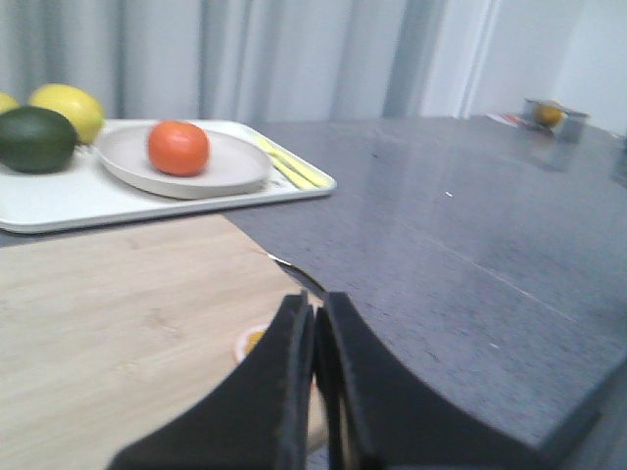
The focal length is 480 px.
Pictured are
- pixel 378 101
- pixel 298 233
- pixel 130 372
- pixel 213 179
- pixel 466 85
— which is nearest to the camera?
pixel 130 372

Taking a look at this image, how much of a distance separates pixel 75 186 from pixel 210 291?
232 millimetres

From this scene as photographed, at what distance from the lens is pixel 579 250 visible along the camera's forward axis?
1.976 ft

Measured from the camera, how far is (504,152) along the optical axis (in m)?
1.01

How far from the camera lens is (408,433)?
0.06 meters

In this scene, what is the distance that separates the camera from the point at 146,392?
0.26 metres

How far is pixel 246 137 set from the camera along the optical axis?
748 mm

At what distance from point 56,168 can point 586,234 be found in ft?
2.18

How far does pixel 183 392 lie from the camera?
26.6 centimetres

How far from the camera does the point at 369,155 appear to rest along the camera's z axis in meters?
0.81

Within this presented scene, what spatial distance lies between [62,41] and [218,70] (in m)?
0.23

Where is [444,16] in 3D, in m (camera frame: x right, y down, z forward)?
(0.294, -0.447, 1.097)

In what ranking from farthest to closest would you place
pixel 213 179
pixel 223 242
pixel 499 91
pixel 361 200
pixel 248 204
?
pixel 499 91
pixel 361 200
pixel 213 179
pixel 248 204
pixel 223 242

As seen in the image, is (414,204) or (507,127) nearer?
(414,204)

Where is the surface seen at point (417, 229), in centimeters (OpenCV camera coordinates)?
(12.2, 1.9, 56.8)

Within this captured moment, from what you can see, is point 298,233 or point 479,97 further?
point 479,97

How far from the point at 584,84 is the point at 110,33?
1368 millimetres

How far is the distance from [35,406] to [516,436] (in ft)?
0.91

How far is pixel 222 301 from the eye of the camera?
346 mm

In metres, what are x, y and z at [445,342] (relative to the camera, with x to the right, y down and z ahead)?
(0.102, 0.101, 0.378)

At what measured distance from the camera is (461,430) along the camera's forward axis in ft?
0.21

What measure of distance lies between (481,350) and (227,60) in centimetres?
60.1

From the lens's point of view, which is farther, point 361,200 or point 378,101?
point 378,101
